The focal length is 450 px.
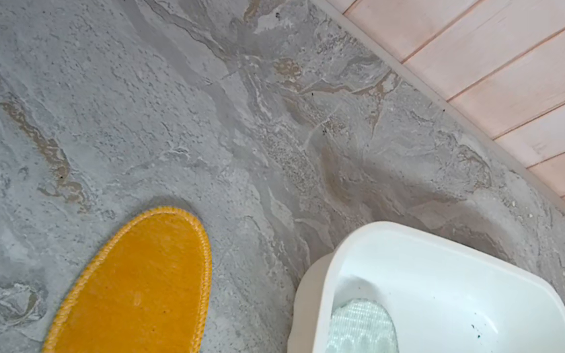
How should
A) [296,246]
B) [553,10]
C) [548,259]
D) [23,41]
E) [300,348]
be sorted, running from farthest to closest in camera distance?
1. [548,259]
2. [553,10]
3. [296,246]
4. [23,41]
5. [300,348]

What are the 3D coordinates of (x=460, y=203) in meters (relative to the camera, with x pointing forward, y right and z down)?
(0.414, 0.172, 0.025)

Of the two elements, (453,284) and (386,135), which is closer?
(453,284)

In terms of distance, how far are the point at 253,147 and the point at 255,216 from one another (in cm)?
4.8

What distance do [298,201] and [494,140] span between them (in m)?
0.28

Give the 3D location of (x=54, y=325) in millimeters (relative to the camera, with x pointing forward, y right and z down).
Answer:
(258, -118, 74)

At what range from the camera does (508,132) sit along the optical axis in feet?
1.56

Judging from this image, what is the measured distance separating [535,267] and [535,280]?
0.14 m

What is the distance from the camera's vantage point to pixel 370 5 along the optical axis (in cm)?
41.7

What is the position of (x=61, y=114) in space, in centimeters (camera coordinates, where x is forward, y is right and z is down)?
(28.9, -12.7, -3.4)

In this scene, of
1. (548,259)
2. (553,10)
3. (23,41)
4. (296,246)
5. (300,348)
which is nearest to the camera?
(300,348)

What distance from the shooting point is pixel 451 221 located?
40.3cm

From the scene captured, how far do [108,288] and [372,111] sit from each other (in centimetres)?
24.4

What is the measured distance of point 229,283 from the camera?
30.5 centimetres

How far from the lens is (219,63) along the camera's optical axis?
0.34 m

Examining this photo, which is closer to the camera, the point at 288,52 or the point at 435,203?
the point at 288,52

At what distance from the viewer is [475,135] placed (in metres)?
0.45

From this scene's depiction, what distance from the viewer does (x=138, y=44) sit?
319mm

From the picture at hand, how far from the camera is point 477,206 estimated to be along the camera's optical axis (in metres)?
0.42

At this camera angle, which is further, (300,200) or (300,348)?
(300,200)

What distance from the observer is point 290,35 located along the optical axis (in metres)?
0.38

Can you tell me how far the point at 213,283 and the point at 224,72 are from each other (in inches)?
5.57

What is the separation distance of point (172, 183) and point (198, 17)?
0.393ft
